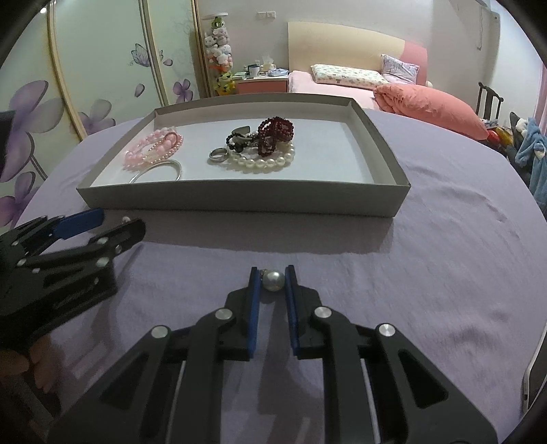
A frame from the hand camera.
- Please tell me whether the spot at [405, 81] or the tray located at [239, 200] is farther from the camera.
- The spot at [405, 81].
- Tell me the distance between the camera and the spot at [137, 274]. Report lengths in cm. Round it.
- Around 13 centimeters.
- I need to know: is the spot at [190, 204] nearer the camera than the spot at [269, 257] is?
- Nope.
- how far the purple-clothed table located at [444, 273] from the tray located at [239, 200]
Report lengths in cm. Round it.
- Around 17 centimeters.
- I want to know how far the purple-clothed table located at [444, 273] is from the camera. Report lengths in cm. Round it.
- Around 12 centimeters.
